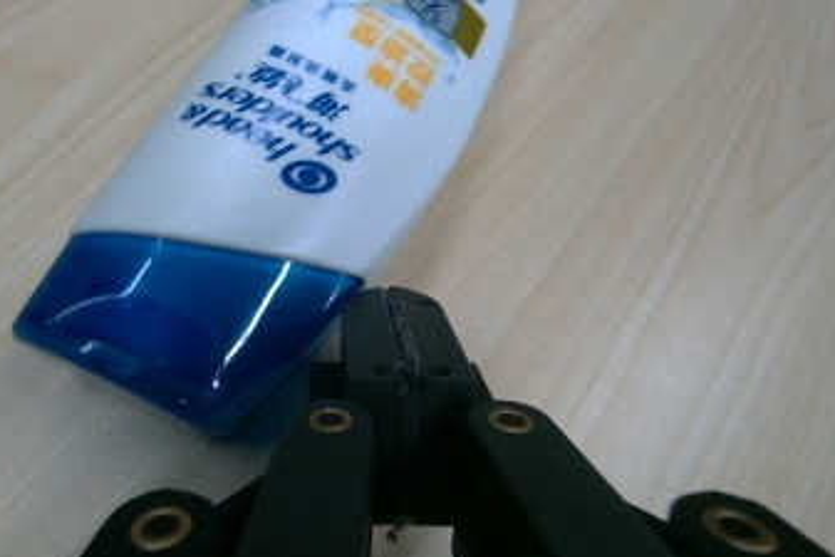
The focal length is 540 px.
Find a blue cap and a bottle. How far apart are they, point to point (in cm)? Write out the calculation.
Blue cap: at (192, 320), depth ≈ 9.6 cm
Bottle: at (261, 204), depth ≈ 10.2 cm
Offset across the image ≈ 2.5 cm
Depth offset = 10.2 - 9.6 = 0.6 cm
Total distance = sqrt(offset across the image^2 + depth offset^2) = sqrt(2.5^2 + 0.6^2) = 2.6 cm
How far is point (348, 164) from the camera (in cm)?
10.9
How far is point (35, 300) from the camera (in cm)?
9.9
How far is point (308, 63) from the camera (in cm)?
11.0
